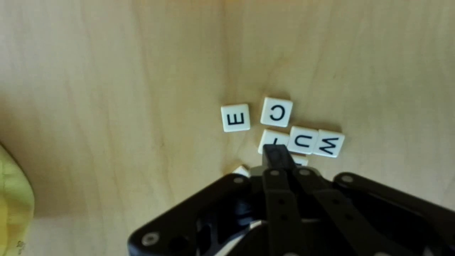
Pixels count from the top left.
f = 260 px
The width across the tile at (277, 107) works out to 0.7 inches.
The camera is separated from the tile at (277, 107) by 6.8 inches.
